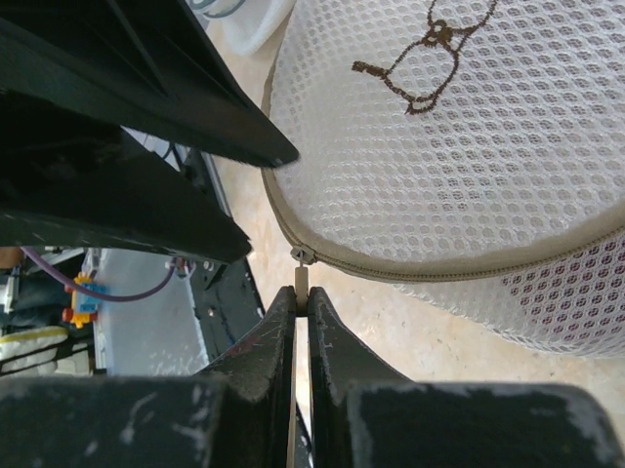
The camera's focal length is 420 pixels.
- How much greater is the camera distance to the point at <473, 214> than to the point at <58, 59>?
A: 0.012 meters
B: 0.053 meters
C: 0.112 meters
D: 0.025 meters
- D
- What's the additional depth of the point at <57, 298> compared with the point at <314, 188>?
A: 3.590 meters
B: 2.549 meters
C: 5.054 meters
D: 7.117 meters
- B
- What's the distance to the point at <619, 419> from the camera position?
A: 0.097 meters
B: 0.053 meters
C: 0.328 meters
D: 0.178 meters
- D
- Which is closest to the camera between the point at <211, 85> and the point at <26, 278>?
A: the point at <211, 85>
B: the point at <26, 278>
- A
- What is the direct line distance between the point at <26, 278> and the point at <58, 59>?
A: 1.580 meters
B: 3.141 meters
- B
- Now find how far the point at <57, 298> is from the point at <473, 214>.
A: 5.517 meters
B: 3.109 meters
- B
